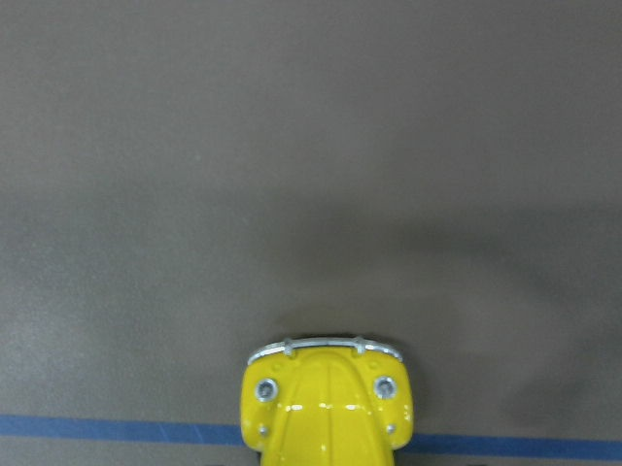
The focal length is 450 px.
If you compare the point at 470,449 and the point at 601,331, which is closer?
the point at 601,331

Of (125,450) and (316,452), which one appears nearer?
(316,452)

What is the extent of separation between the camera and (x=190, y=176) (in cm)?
11.3

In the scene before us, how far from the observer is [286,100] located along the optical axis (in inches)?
4.13

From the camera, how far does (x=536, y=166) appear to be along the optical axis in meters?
0.113

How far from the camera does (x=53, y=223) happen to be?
0.119 m

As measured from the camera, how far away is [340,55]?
100mm

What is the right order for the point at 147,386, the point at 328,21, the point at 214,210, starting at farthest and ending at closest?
the point at 147,386 > the point at 214,210 > the point at 328,21

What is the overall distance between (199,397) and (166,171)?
7.8 cm

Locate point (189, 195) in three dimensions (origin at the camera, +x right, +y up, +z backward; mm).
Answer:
(-31, 10, -116)

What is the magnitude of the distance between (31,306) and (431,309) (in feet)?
0.382

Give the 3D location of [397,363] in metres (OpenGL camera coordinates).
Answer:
(0.024, -0.037, -0.128)

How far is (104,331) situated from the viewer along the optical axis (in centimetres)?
13.5

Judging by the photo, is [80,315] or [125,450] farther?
[125,450]

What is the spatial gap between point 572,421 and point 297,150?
133mm

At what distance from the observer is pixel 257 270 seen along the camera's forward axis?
0.126 m

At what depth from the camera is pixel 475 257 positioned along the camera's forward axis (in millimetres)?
125

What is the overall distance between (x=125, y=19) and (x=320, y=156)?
5.2 centimetres

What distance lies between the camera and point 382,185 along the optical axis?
0.115m

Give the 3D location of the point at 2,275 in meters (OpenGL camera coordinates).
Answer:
(-0.087, -0.011, -0.126)

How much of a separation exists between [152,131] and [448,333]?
101 millimetres

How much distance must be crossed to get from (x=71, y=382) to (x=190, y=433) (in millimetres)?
43

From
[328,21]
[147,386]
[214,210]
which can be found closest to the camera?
[328,21]
